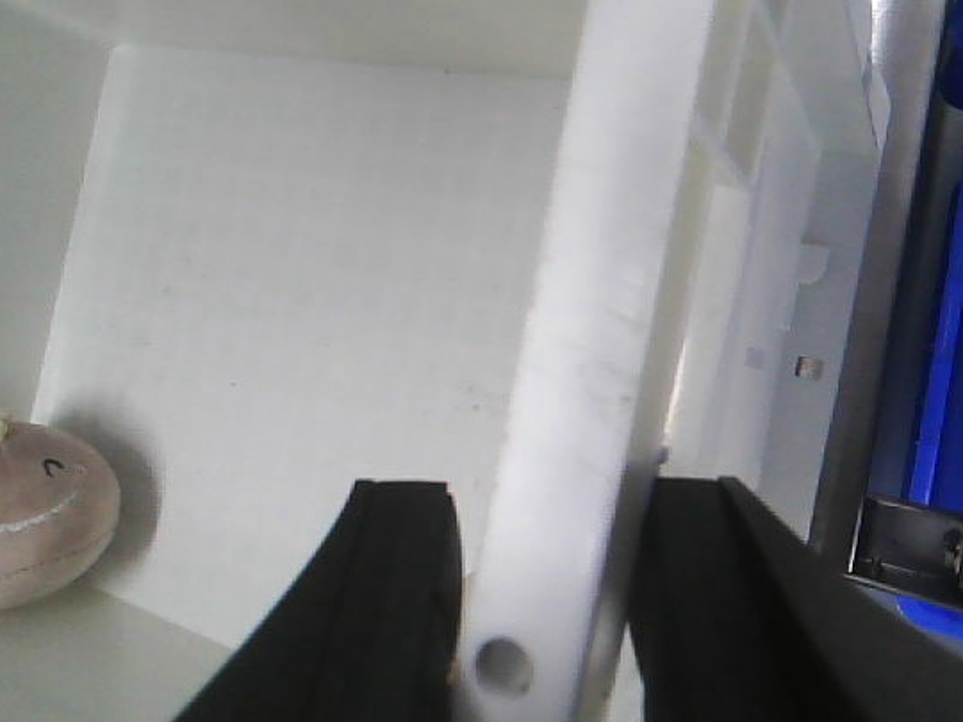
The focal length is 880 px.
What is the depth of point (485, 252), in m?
0.37
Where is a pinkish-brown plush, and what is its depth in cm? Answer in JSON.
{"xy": [36, 514], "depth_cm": 35.5}
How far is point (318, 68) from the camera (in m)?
0.40
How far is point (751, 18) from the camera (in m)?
0.15
